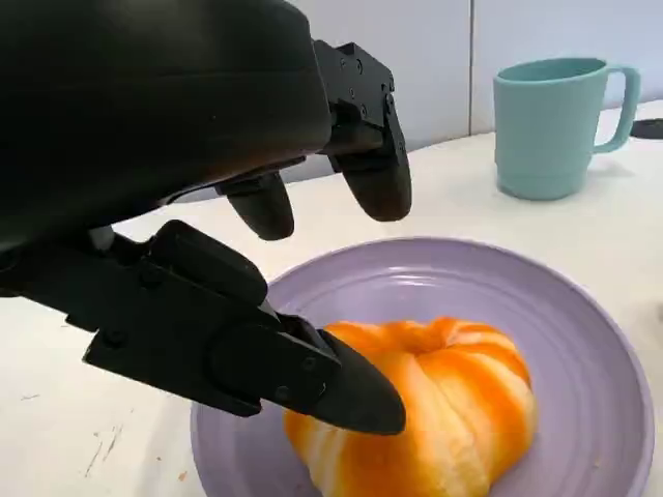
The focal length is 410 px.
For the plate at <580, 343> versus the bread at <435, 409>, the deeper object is the plate.
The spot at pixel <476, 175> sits forty-two centimetres from the camera.
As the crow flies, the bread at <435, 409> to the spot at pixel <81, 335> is twenty-eight centimetres.
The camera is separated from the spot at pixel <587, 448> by sixteen centimetres.
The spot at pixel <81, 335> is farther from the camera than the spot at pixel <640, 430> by fifteen centimetres.
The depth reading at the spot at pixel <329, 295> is twenty-seven centimetres.
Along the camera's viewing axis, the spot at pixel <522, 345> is twenty-two centimetres out.
